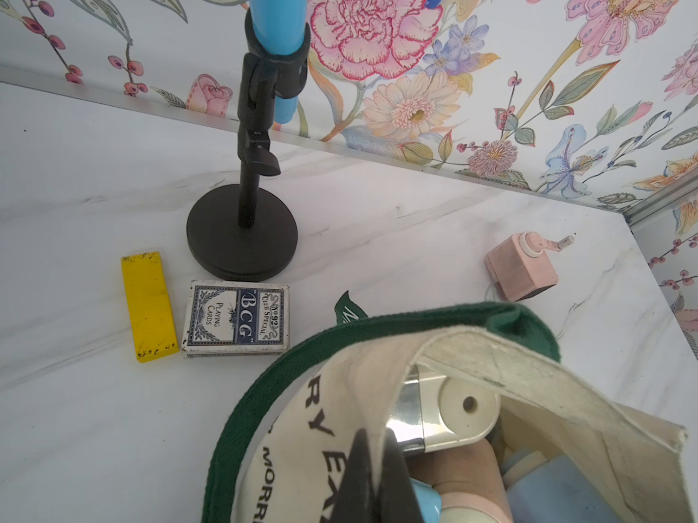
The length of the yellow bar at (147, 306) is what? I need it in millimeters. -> 92 mm
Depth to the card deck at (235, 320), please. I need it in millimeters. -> 289 mm
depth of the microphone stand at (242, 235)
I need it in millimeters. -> 326 mm
